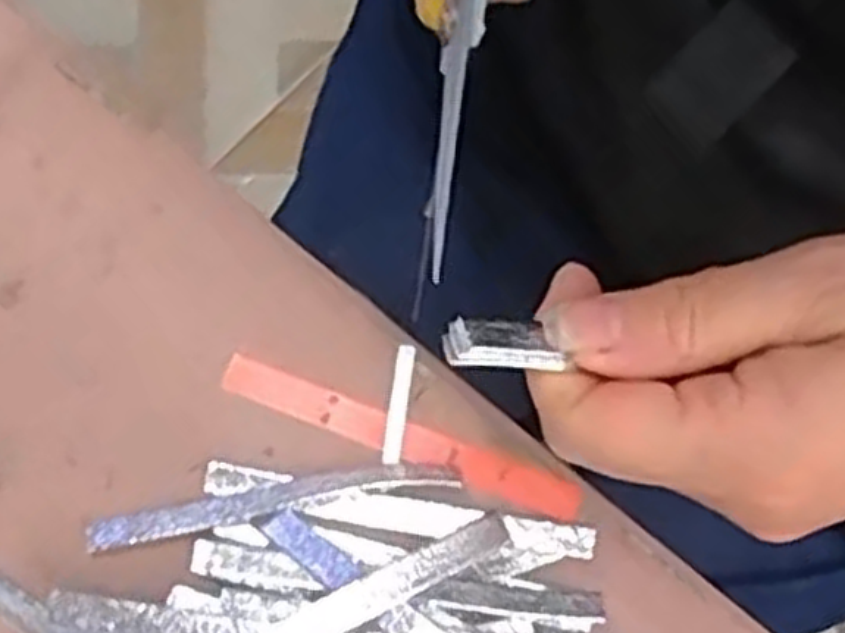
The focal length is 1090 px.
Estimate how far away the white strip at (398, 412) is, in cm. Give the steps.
Opposite edges: (407, 344), (389, 465)
True span ≈ 3.3 cm
Apparent span = sqrt((407 - 389)^2 + (465 - 344)^2) = 122 px
Distance from the camera = focal length * true span / apparent span = 1090 * 3.3 / 122 = 29.5 cm
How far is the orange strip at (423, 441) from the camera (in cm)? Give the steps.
Opposite edges: (223, 373), (580, 507)
True span ≈ 10.2 cm
Apparent span = sqrt((580 - 223)^2 + (507 - 373)^2) = 381 px
Distance from the camera = focal length * true span / apparent span = 1090 * 10.2 / 381 = 29.2 cm
